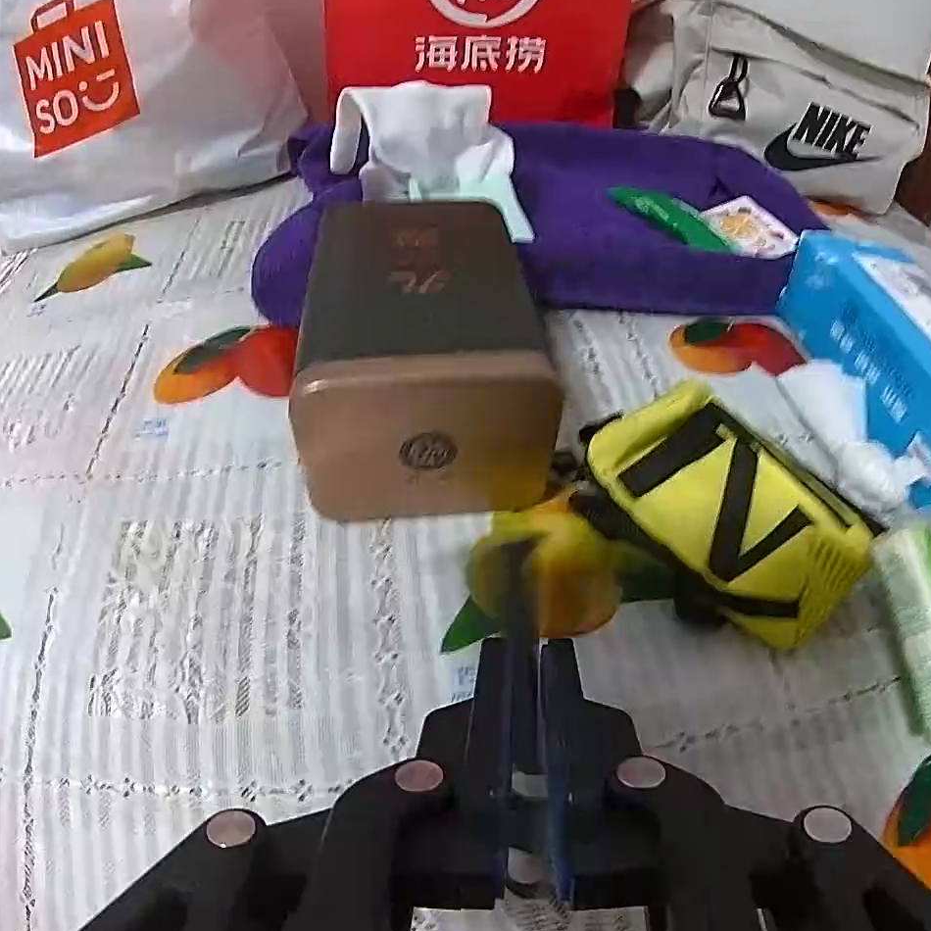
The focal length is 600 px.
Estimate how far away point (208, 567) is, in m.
0.18
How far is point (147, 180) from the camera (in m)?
0.30
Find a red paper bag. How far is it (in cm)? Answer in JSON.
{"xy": [513, 6], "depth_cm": 32.1}
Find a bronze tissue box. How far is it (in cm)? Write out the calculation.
Pixel: (425, 400)
Edge pixels: (296, 362), (549, 358)
Span in the image = √((549 − 296)² + (362 − 358)²) = 253 px
Real span ≈ 7.3 cm
Distance = focal length × real span ÷ span in the image = 600 × 7.3 ÷ 253 = 17.3 cm
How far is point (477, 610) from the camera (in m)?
0.19
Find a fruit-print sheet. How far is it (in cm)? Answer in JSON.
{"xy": [186, 647], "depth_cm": 16.2}
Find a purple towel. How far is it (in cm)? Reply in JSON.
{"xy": [594, 254], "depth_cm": 26.7}
